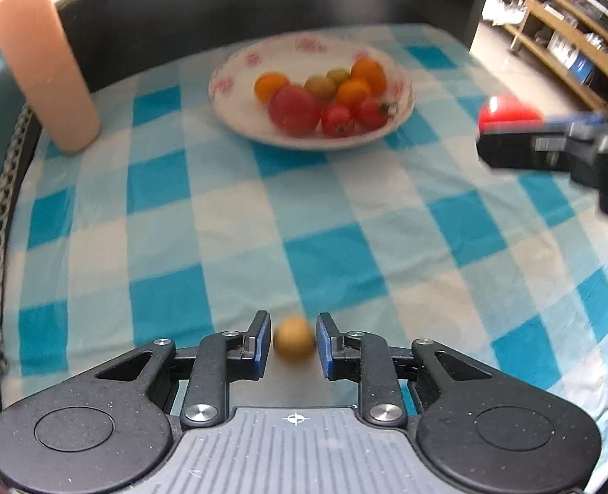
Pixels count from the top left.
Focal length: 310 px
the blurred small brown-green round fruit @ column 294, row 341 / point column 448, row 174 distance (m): 0.189
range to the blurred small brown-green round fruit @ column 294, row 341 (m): 0.155
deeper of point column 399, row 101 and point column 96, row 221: point column 399, row 101
